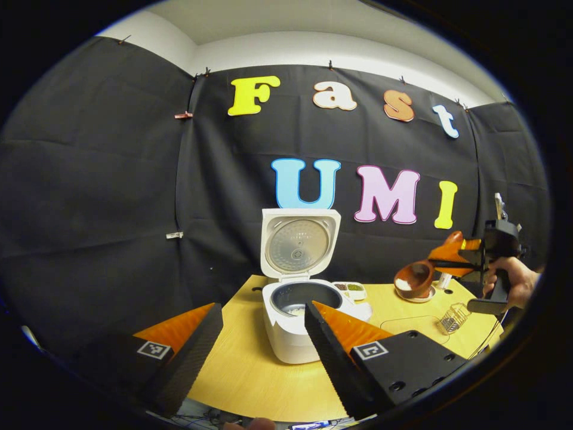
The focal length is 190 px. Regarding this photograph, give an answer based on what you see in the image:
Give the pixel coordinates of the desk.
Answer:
(260, 376)

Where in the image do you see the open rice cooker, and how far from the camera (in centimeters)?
[296, 298], 57.6 centimeters

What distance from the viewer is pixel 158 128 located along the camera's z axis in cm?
67.0

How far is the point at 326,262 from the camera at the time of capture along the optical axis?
613 millimetres

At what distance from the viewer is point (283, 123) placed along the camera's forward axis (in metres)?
0.85

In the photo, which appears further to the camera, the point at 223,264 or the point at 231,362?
the point at 223,264

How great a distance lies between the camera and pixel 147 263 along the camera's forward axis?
66.3cm

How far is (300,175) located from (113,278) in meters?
0.97

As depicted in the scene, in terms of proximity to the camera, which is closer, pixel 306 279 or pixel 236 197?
pixel 306 279

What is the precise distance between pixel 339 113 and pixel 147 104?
938 millimetres

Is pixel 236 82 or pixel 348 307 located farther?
pixel 236 82

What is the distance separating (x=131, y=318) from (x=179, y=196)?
28.86 inches

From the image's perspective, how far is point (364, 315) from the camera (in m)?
0.35

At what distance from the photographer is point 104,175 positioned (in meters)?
0.44

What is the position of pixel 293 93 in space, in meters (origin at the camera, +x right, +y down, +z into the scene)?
(0.064, -0.727, 0.822)

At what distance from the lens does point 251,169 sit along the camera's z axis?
0.90 metres

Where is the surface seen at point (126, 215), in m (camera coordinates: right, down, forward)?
(-0.626, -0.003, 0.563)

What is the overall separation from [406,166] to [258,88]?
0.91 metres

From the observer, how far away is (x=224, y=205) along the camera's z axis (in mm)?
922
